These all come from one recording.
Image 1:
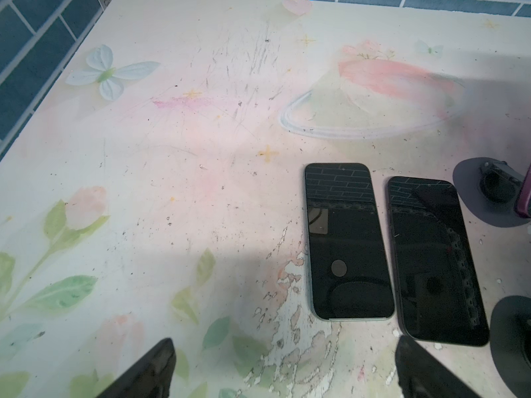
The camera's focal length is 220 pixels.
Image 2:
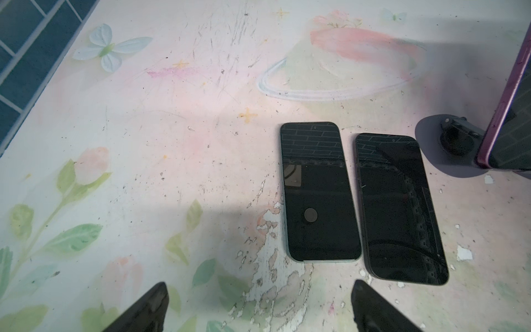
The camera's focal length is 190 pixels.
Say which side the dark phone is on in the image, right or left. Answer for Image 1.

right

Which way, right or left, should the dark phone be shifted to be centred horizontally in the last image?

left

